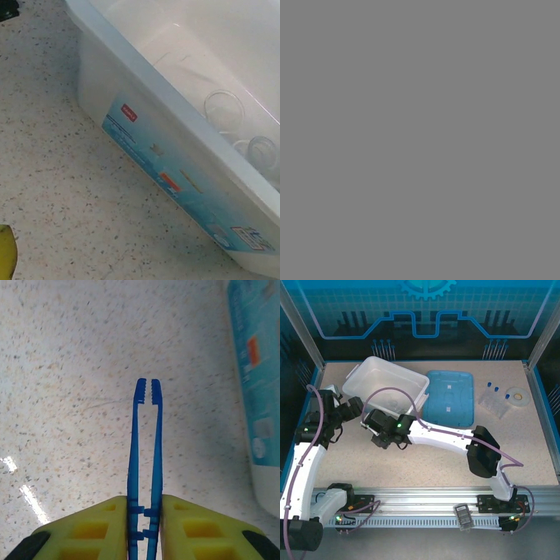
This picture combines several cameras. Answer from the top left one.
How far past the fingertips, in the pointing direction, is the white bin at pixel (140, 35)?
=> 0.332 meters
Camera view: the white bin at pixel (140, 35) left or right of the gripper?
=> left
